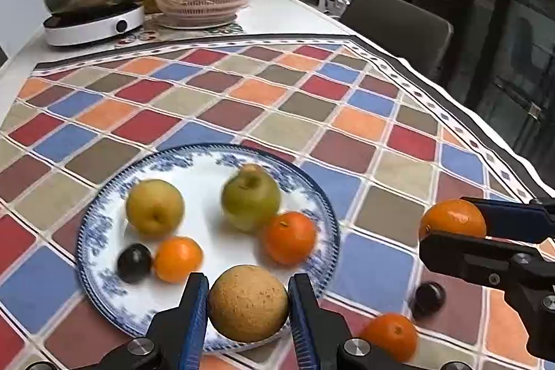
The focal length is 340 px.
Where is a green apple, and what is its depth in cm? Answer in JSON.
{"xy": [250, 196], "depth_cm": 26.1}
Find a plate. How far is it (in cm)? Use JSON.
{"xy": [201, 168], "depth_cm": 33.7}
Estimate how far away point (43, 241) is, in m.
0.269
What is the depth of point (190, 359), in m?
0.084
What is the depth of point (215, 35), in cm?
67.9
